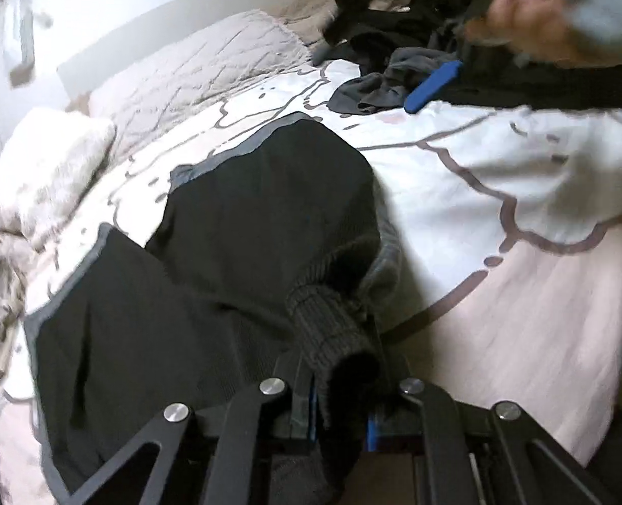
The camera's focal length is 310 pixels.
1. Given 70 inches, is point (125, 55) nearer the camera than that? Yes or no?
yes
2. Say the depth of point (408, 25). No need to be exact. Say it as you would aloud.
sixteen inches
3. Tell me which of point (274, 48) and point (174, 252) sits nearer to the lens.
point (174, 252)
